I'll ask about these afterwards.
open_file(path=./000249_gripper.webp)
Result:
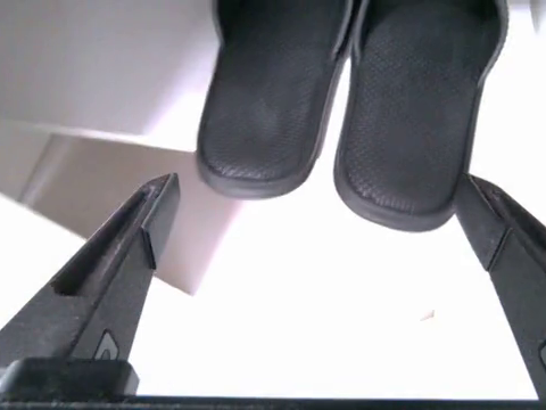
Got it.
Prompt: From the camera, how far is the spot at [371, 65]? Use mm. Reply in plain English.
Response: 173 mm from the camera.

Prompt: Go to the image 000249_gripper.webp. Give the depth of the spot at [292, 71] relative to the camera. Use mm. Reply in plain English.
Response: About 185 mm from the camera.

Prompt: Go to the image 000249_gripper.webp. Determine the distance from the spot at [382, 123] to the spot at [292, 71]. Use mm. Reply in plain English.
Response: About 53 mm, straight-line.

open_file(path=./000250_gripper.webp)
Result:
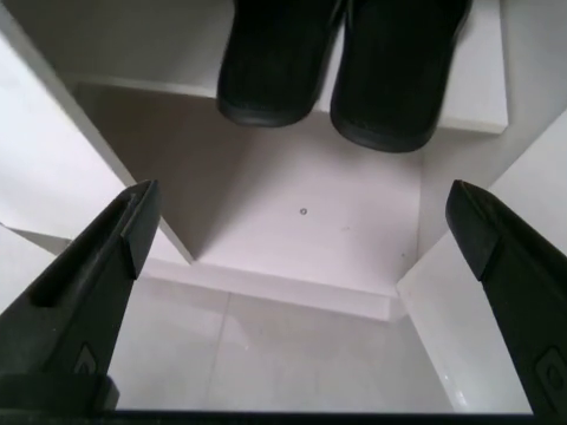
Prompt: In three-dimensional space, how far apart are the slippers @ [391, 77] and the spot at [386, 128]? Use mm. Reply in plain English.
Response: Roughly 37 mm.

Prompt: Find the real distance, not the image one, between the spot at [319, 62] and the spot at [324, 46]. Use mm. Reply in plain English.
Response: They're about 12 mm apart.

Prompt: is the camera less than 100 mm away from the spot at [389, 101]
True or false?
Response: false

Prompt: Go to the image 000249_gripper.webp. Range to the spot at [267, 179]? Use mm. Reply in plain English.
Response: That's 170 mm.

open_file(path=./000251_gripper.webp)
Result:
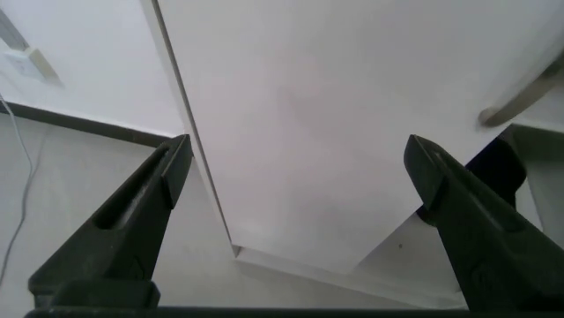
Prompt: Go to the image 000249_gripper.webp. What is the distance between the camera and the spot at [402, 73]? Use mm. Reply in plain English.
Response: Somewhere near 170 mm.

